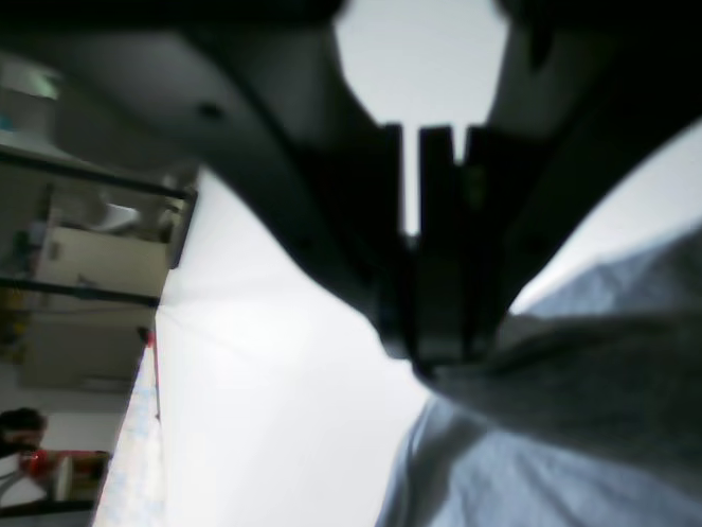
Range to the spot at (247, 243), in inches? About 28.0in.
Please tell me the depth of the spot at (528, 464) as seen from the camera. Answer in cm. About 23.1cm.
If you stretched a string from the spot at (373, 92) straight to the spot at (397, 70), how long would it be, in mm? About 37mm.
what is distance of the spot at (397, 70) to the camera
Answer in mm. About 442mm.
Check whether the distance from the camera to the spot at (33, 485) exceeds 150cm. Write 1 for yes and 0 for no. 1
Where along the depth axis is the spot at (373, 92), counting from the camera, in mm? About 473mm.
